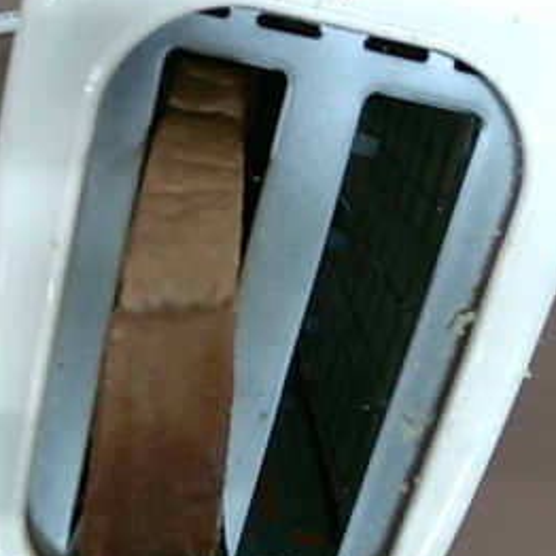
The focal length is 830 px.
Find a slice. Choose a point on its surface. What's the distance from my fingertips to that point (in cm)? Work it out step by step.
Where the fingertips would meet: at (155, 529), depth ≈ 16.4 cm
Slice: at (181, 340), depth ≈ 12.8 cm
Ahead = object depth - fingertip depth = 12.8 - 16.4 = -3.6 cm
Right of the fingertips ≈ 0.6 cm
Down from the fingertips ≈ -4.3 cm
Distance = sqrt(ahead^2 + right^2 + down^2) = sqrt((-3.6)^2 + 0.6^2 + (-4.3)^2) = 5.6 cm
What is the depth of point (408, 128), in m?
0.184
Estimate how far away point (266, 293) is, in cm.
18.1
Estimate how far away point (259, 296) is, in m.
0.181
